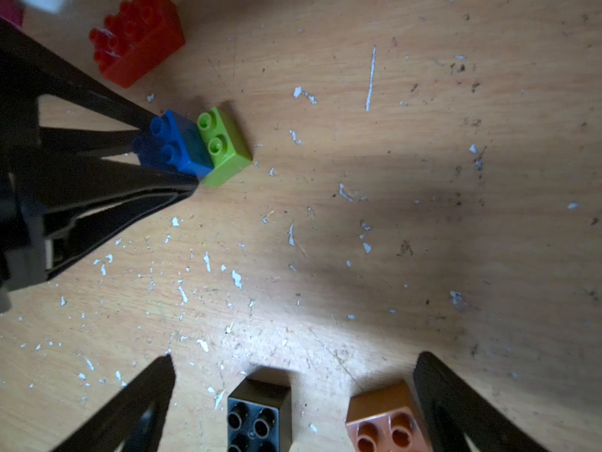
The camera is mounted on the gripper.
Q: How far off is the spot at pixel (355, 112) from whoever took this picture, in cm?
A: 14cm
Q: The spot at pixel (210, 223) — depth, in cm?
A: 17cm
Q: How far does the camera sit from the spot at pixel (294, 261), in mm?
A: 149mm
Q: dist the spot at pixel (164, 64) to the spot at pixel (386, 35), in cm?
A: 15cm
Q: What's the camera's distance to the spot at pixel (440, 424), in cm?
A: 9cm
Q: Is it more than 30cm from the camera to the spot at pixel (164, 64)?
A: no
